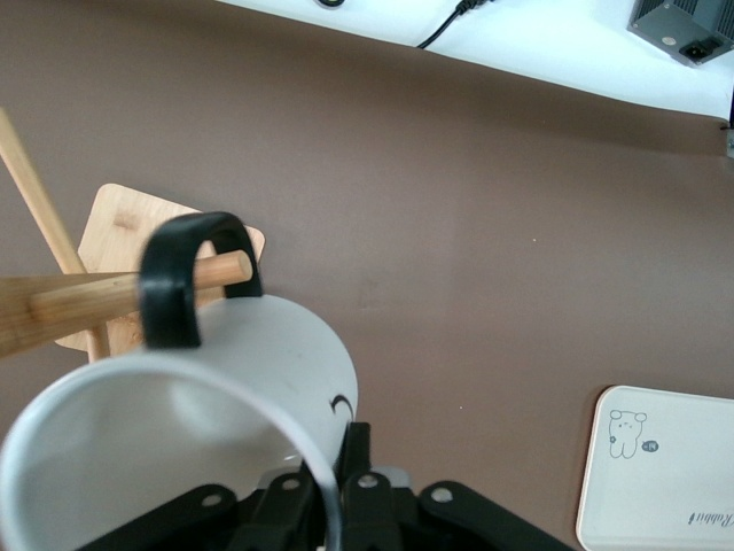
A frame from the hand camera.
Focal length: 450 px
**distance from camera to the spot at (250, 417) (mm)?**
Around 188mm

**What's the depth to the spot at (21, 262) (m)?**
Around 0.409m

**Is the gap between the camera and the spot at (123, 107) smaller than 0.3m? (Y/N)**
N

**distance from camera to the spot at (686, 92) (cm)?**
Around 60.3cm

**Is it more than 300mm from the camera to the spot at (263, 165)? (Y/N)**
Y

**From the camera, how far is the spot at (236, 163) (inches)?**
Around 17.9in

